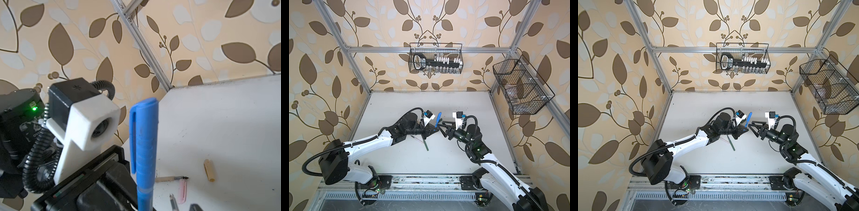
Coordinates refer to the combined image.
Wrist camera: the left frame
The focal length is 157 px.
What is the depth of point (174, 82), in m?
0.889
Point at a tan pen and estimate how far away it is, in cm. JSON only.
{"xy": [170, 179], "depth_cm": 43.0}
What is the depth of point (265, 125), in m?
0.378
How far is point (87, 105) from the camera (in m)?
0.107
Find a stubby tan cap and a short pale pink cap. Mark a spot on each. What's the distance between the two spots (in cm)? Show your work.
Stubby tan cap: at (209, 170), depth: about 37.4 cm
Short pale pink cap: at (182, 190), depth: about 38.6 cm
Difference across the image: about 8.0 cm
Depth difference = 38.6 - 37.4 = 1.2 cm
Total distance = sqrt(difference across the image^2 + depth difference^2) = sqrt(8.0^2 + 1.2^2) = 8.1 cm
